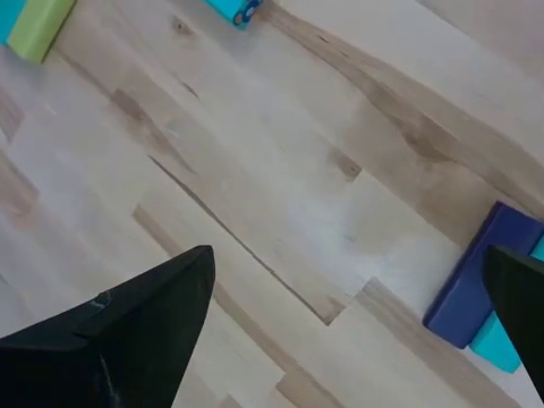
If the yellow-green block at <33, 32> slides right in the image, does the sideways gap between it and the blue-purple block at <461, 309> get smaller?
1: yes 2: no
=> 1
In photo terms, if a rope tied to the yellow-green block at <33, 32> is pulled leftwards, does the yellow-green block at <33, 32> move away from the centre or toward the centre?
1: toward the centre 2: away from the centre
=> 2
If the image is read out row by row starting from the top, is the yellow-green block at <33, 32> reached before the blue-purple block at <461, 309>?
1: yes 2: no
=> 1
